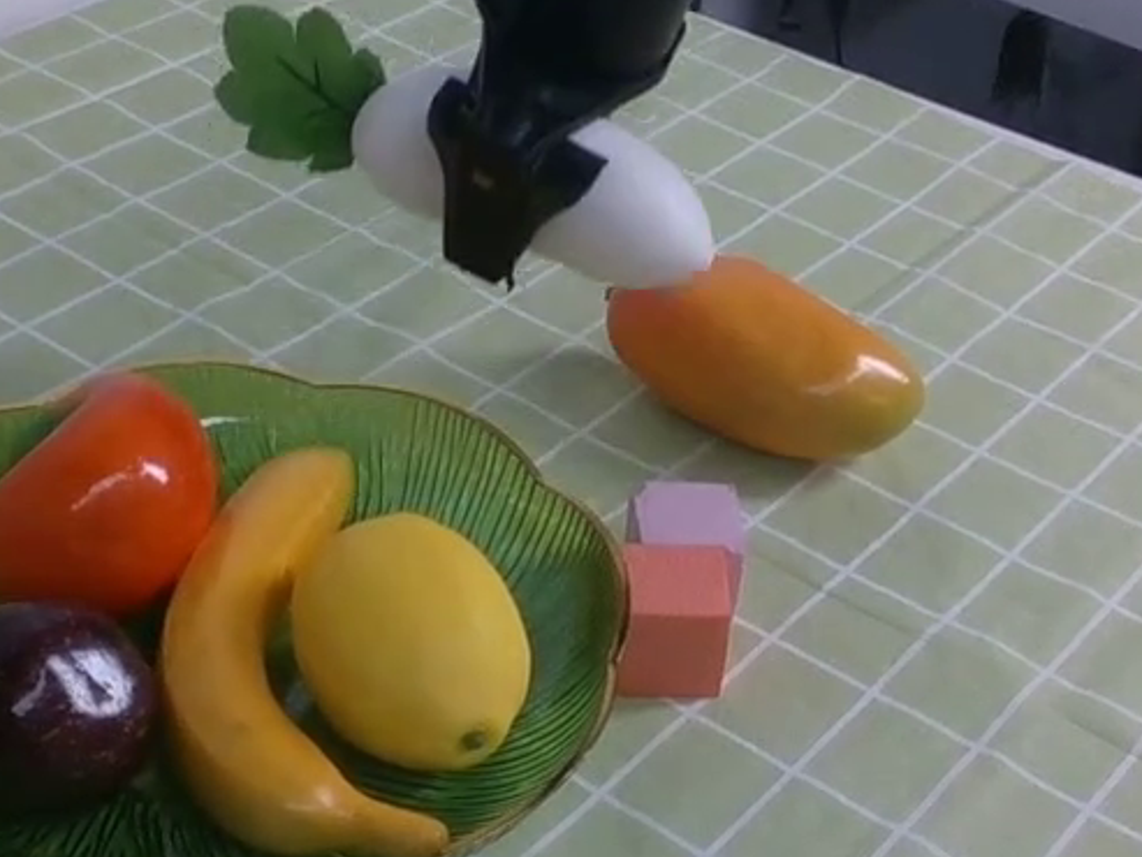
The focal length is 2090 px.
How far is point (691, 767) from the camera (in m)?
0.651
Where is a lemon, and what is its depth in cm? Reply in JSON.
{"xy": [406, 624], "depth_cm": 58.9}
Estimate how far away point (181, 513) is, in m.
0.628
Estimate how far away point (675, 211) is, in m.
0.671
